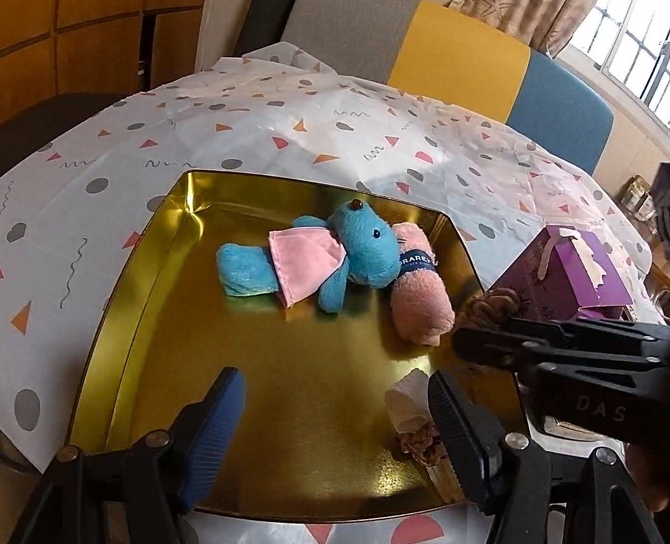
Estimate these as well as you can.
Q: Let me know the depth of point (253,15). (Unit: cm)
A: 89.4cm
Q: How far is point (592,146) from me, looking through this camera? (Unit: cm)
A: 80.7cm
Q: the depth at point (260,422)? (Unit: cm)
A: 19.8cm
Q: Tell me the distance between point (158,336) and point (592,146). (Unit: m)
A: 1.251m
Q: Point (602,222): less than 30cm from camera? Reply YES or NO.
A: NO
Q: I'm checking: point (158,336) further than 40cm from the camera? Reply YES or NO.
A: NO
